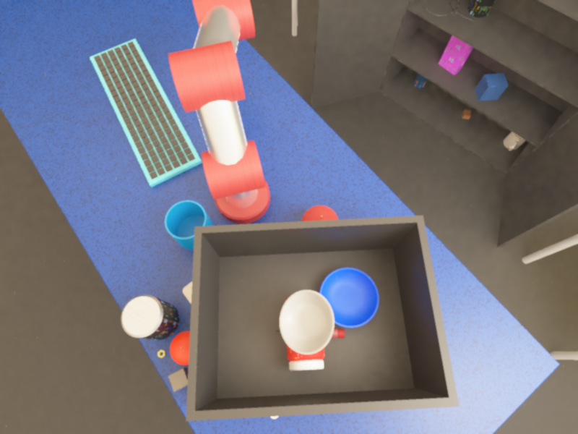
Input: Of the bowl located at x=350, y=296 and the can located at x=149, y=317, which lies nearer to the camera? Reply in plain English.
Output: The can, by the look of it.
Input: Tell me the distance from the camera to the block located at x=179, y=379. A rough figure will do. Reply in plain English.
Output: The block located at x=179, y=379 sits about 68 cm away.
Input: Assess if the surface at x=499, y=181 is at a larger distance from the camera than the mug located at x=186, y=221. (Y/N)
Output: Y.
